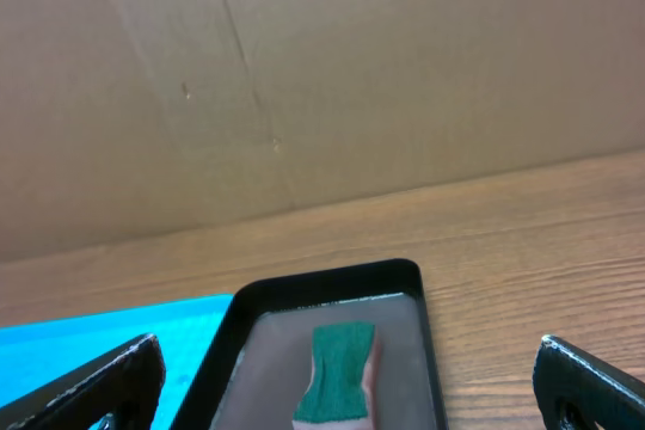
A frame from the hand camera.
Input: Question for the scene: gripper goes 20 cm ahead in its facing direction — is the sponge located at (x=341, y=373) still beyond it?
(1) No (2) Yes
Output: 1
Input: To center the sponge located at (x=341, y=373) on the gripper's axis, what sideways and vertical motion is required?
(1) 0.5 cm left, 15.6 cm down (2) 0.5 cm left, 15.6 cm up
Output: 1
